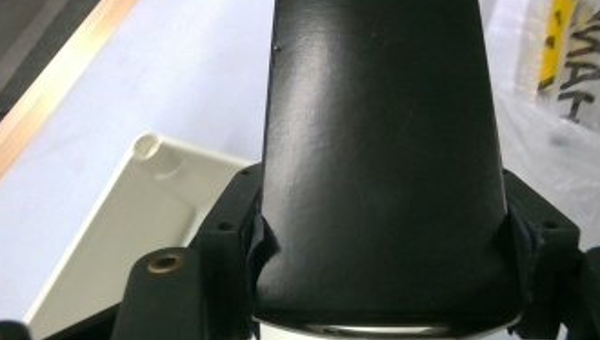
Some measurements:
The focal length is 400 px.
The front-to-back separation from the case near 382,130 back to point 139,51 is 30.7 centimetres.
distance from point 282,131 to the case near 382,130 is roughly 2.3 centimetres
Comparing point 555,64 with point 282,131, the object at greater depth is point 555,64.
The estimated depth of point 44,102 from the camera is 40.1 centimetres.
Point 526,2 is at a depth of 33.3 centimetres.
